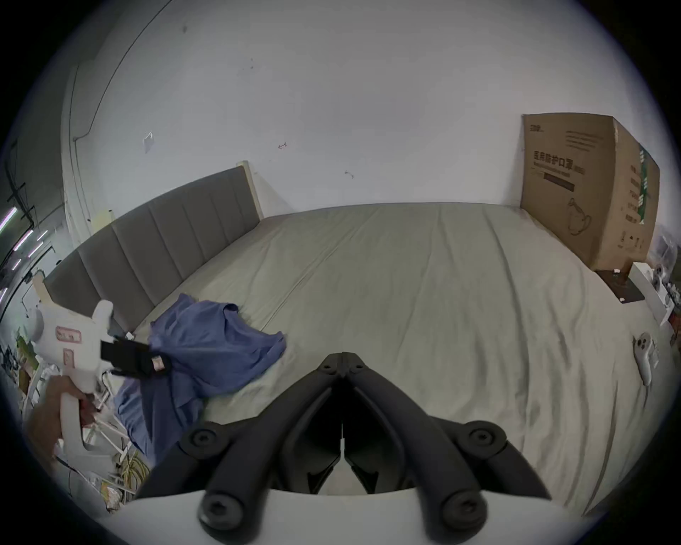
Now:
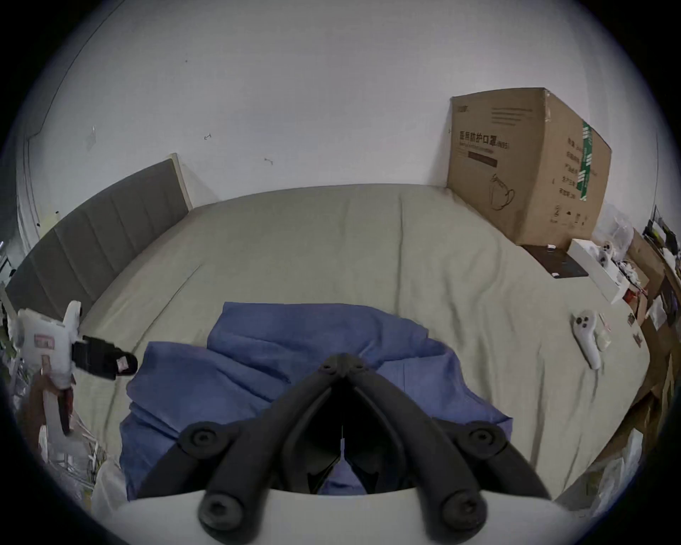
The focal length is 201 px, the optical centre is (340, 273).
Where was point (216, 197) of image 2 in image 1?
[290, 208]
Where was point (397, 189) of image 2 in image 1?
[479, 209]
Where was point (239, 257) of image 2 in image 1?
[347, 276]
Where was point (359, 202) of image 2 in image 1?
[451, 223]
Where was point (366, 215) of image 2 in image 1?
[465, 238]
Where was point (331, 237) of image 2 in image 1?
[441, 261]
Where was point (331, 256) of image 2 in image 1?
[449, 281]
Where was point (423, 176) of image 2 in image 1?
[499, 195]
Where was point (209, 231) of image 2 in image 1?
[296, 244]
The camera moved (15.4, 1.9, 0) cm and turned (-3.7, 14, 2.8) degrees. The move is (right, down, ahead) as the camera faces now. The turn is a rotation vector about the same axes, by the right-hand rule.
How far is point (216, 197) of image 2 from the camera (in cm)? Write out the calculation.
In image 1: (290, 208)
Lens distortion: too large to triangulate
Depth by eye ≈ 97.8 cm
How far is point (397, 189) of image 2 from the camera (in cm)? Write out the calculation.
In image 1: (479, 209)
Lens distortion: too large to triangulate
Depth by eye ≈ 82.7 cm
